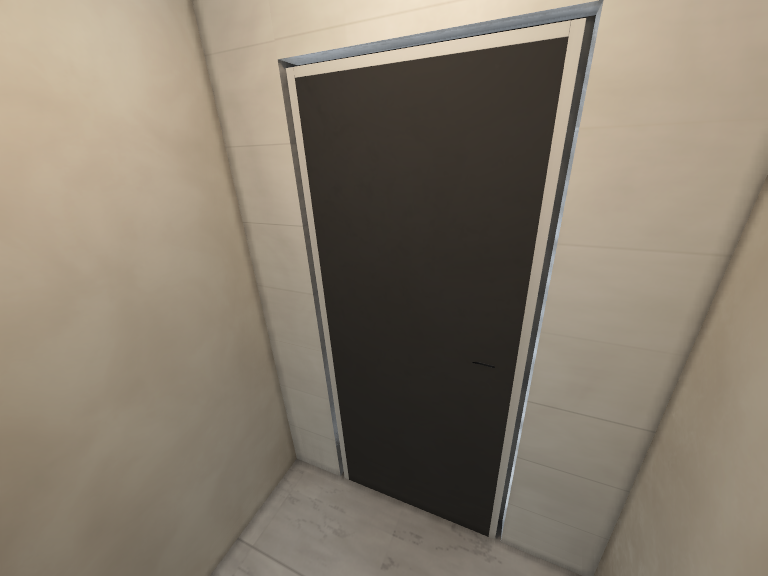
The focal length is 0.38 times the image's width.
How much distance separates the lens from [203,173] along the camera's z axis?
118.5cm

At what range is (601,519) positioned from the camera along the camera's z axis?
4.081 feet

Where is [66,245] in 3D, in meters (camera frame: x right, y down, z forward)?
(-0.857, -0.115, 0.855)

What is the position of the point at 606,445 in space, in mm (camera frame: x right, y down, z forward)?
(779, 552, 1109)

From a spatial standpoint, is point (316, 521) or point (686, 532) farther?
point (316, 521)

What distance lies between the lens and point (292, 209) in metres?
1.25

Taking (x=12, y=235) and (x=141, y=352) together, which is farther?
(x=141, y=352)

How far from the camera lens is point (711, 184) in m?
0.74

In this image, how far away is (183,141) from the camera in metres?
1.10

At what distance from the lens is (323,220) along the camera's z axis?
1209 millimetres

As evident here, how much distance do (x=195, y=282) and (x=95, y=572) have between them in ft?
3.22

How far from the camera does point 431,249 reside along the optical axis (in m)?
1.08

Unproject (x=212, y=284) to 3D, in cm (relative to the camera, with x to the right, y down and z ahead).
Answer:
(-69.4, -1.4, 128.2)

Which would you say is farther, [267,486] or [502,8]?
[267,486]

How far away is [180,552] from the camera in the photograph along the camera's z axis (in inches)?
51.45

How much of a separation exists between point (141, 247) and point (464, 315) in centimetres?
110.1

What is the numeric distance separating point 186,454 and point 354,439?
76.9 cm

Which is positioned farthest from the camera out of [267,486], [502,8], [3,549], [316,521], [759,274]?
[267,486]

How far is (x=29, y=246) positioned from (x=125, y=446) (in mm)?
688

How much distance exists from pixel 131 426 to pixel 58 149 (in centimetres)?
86.1

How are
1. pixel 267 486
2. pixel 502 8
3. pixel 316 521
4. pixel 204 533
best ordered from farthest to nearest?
pixel 267 486, pixel 316 521, pixel 204 533, pixel 502 8

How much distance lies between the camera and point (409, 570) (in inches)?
57.19

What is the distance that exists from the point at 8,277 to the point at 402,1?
1.21 metres
